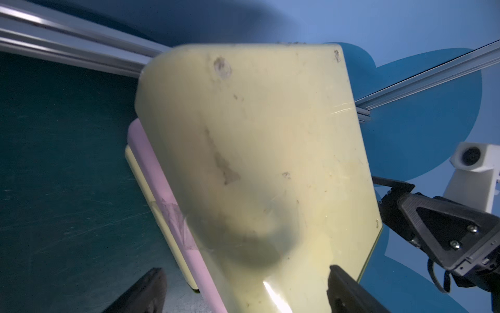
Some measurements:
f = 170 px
From the end effector fingertips to the drawer seen at 257,141 it is 61 mm.
